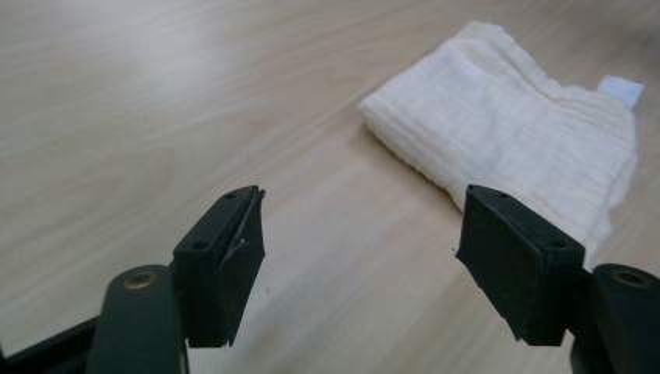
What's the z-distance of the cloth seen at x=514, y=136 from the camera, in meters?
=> Estimated at 0.20 m.
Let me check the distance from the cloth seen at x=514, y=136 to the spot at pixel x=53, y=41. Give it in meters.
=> The distance is about 0.29 m.
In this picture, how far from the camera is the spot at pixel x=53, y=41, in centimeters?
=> It's 21 cm away.
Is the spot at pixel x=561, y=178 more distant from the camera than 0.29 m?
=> No
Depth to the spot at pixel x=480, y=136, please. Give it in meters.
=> 0.18 m, roughly.
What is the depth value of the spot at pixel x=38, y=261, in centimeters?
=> Roughly 14 cm from the viewpoint.
